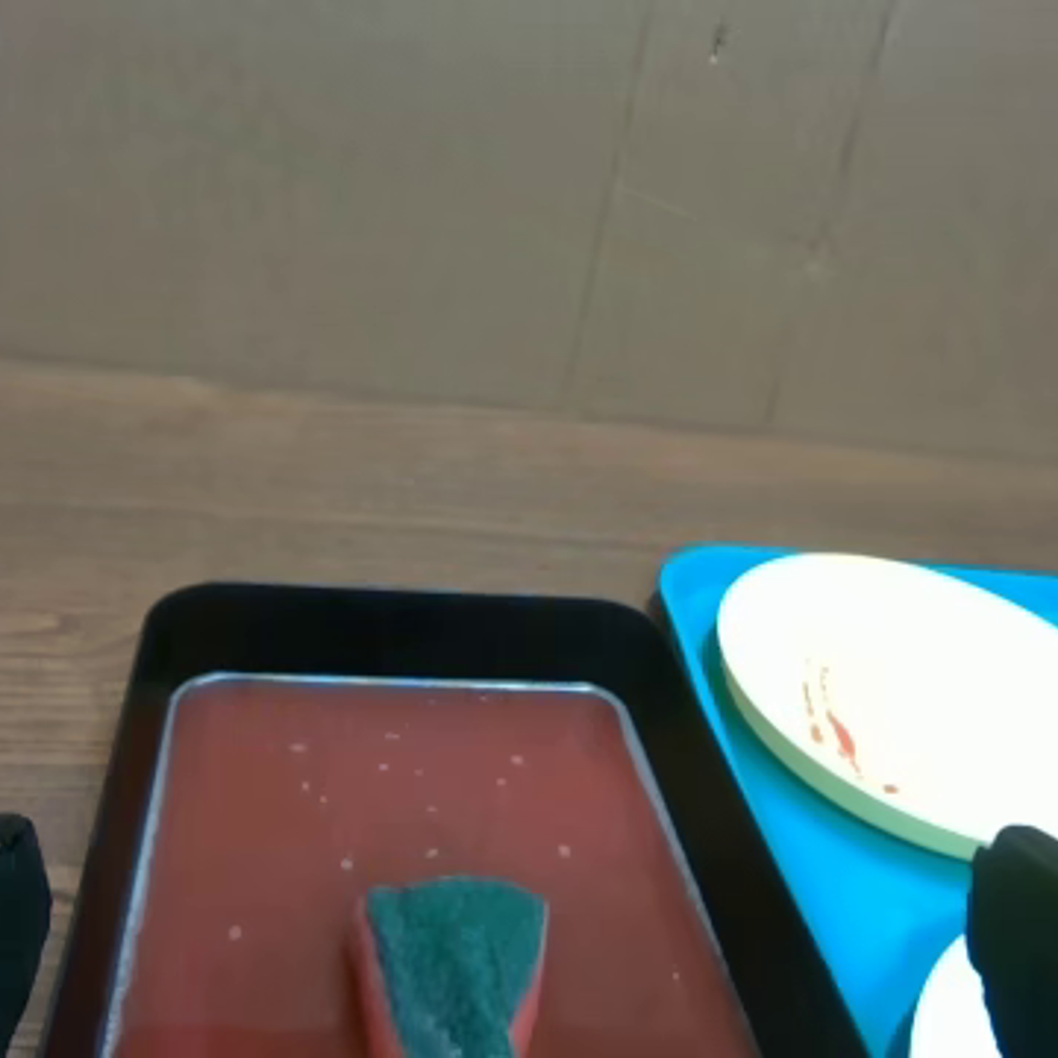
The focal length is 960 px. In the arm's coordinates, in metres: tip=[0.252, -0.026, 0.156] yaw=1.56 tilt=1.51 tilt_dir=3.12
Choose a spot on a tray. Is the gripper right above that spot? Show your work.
Tray: pixel (877, 891)
Going straight down, the gripper lands: below the picture
Offset right in the picture ~ 0.155 m
Offset up in the picture ~ 0.154 m
Picture right, in the arm's axes = (cos(yaw), sin(yaw)) = (cos(1.56), sin(1.56)) = (0.011, 1.000)
Picture up, in the arm's axes = (-sin(yaw), cos(yaw)) = (-1.000, 0.011)
Move = offset right * picture right + offset up * picture up = 0.155 * (0.011, 1.000) + 0.154 * (-1.000, 0.011) = (-0.152, 0.157) m
Goal = tip + move = (0.252, -0.026) + (-0.152, 0.157) = (0.100, 0.131) m
Length of the move = sqrt((-0.152)**2 + 0.157**2) = 0.219 m
Lined up (within 0.02 m)? 0.219 >= 0.02, so no
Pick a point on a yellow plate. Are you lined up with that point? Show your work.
Yellow plate: pixel (956, 721)
Going straight down, the gripper lands: below the picture
Offset right in the picture ~ 0.222 m
Offset up in the picture ~ 0.248 m
Picture right, in the arm's axes = (cos(yaw), sin(yaw)) = (cos(1.56), sin(1.56)) = (0.011, 1.000)
Picture up, in the arm's axes = (-sin(yaw), cos(yaw)) = (-1.000, 0.011)
Move = offset right * picture right + offset up * picture up = 0.222 * (0.011, 1.000) + 0.248 * (-1.000, 0.011) = (-0.246, 0.225) m
Goal = tip + move = (0.252, -0.026) + (-0.246, 0.225) = (0.006, 0.199) m
Length of the move = sqrt((-0.246)**2 + 0.225**2) = 0.333 m
Lined up (within 0.02 m)? 0.333 >= 0.02, so no
